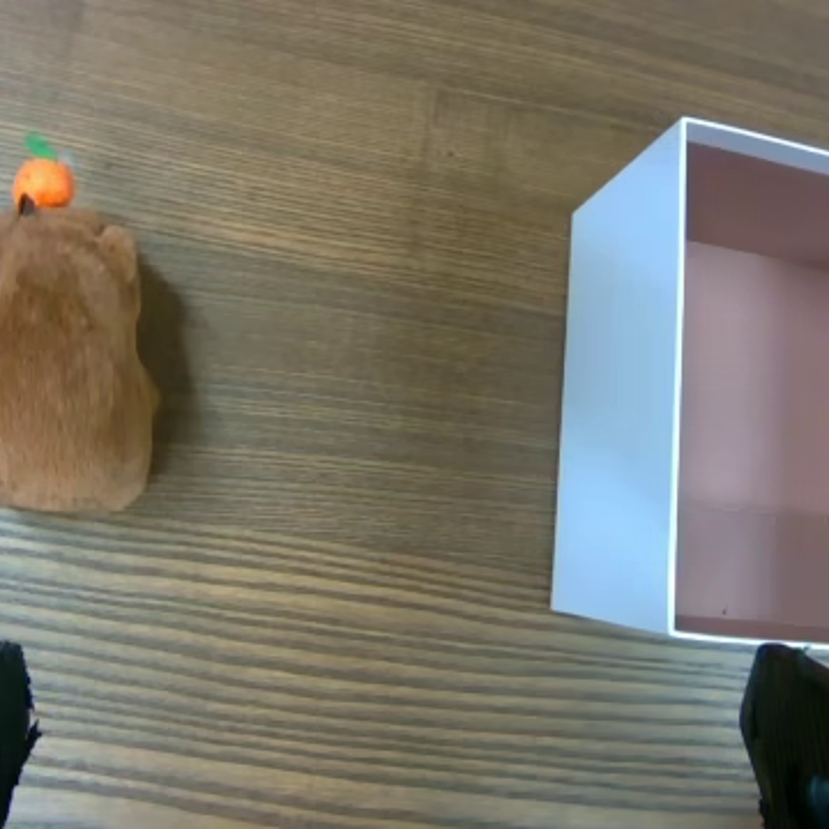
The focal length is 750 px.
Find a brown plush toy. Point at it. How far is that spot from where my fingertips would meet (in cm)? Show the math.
Where the fingertips would meet: pixel (383, 680), depth ≈ 9.5 cm
Brown plush toy: pixel (24, 399), depth ≈ 22.0 cm
Ahead = object depth − fingertip depth = 22.0 − 9.5 = 12.5 cm
Right of the fingertips ≈ -10.7 cm
Down from the fingertips ≈ -3.9 cm
Distance = √(ahead² + right² + down²) = √(12.5² + (-10.7)² + (-3.9)²) = 16.9 cm
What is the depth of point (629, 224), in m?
0.308
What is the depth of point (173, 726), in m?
0.293
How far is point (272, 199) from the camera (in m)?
0.335
